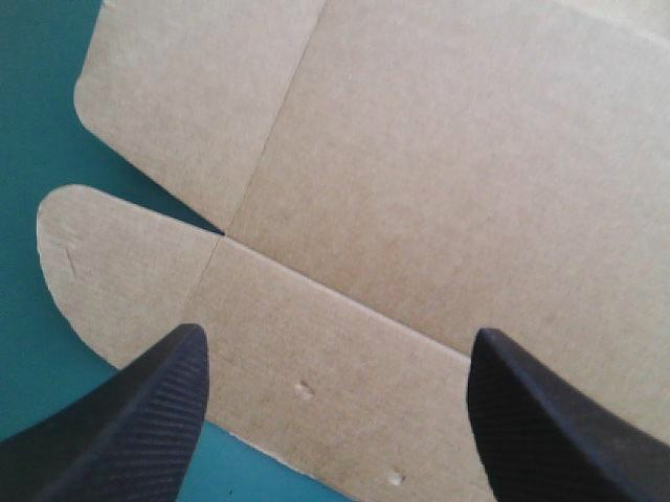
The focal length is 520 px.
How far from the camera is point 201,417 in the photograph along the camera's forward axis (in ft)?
0.387

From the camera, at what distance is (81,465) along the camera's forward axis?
0.217ft

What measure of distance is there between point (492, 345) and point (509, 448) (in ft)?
0.065

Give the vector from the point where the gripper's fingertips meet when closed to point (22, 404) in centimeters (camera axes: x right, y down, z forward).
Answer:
(-17.8, 6.9, 17.4)

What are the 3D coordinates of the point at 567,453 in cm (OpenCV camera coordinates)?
(3.4, 3.3, 7.6)

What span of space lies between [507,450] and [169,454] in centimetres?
6.4

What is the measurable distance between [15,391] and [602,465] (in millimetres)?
328

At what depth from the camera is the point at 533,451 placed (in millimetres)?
89

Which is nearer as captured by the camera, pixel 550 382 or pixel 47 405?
pixel 550 382

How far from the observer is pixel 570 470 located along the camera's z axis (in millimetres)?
76

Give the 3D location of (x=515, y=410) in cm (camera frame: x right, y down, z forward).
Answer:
(3.3, 3.4, 9.6)

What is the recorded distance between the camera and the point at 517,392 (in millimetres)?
95

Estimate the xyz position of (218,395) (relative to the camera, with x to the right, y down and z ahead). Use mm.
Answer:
(-61, 89, 272)

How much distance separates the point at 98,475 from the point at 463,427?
0.739 feet

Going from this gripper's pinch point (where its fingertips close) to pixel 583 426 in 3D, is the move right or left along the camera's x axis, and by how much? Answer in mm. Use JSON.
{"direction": "right", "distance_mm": 37}

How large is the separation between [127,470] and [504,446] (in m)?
0.068

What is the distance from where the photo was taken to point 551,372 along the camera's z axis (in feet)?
0.314

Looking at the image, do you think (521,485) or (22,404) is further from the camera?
(22,404)

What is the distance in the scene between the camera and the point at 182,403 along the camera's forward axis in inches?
4.09

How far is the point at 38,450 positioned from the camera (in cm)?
7.0

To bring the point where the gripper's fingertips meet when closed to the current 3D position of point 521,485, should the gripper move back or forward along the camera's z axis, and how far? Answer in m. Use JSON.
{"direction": "back", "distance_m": 0.029}

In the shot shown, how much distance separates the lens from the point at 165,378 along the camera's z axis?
95 millimetres

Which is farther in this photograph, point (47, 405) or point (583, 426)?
point (47, 405)

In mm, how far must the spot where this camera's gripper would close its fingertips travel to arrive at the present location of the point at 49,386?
245
